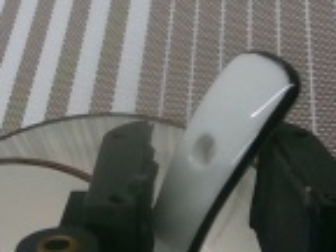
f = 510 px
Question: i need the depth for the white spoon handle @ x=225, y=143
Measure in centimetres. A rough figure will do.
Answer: Estimated at 9 cm.

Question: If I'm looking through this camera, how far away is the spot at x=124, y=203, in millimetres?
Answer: Around 76 mm.

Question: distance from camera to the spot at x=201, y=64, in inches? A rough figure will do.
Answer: Close to 9 in.

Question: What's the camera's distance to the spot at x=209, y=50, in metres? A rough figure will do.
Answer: 0.23 m, roughly.

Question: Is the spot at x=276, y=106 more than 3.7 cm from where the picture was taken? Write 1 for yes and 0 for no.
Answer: 1

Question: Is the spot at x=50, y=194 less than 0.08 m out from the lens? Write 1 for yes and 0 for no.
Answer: 0

